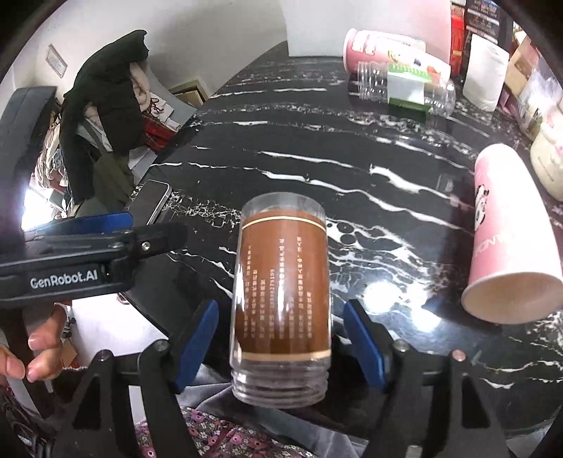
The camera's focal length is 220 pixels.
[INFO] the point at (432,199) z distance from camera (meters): 0.161
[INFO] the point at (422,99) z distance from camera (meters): 0.179
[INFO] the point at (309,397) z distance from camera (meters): 0.089
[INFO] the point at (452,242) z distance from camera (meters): 0.142
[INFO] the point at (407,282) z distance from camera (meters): 0.143
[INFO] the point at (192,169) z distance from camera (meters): 0.260
